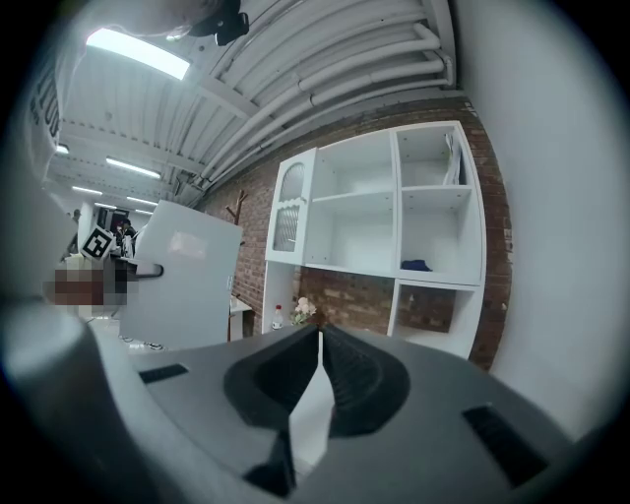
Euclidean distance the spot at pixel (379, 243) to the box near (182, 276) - 78.6 cm
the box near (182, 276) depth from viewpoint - 25.5 cm
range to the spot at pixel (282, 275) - 95.4 cm
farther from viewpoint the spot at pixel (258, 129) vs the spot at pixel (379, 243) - the spot at pixel (258, 129)
